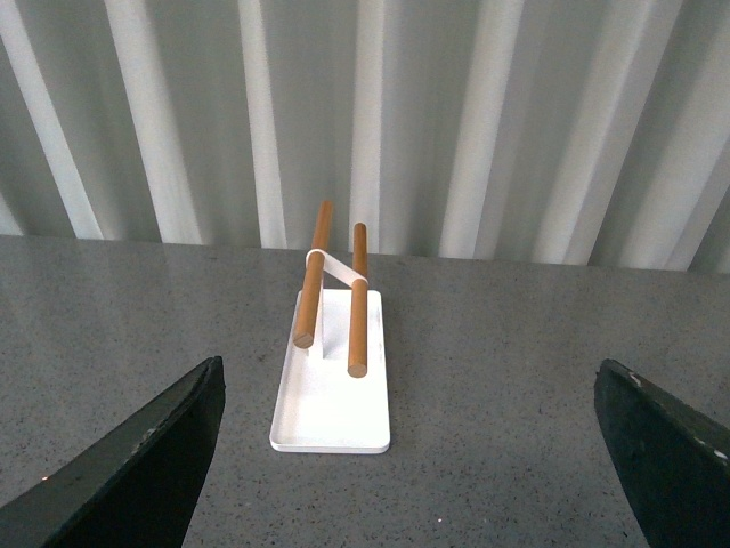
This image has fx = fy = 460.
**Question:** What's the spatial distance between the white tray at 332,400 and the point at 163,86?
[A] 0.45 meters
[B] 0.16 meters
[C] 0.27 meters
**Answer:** A

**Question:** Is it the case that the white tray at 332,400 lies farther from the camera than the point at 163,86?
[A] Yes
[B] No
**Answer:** B

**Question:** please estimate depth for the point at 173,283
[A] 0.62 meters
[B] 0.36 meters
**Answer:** A

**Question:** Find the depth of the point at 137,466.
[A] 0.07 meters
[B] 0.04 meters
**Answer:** A

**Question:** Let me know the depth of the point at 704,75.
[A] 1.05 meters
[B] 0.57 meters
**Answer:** B

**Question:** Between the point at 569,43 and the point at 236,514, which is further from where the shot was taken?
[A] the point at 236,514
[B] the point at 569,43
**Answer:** B

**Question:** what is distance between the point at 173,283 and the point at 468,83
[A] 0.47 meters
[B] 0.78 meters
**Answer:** A

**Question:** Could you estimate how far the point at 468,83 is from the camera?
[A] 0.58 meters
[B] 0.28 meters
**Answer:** A

